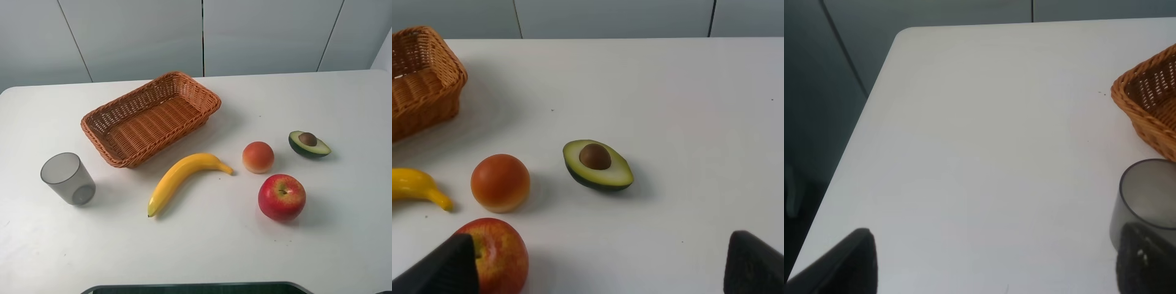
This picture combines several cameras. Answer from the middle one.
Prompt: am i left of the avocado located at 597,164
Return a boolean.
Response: True

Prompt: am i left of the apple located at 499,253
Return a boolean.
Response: False

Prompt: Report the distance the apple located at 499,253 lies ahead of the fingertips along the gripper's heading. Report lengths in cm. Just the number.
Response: 17

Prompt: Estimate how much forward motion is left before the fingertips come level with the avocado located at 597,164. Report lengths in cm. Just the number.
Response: 28

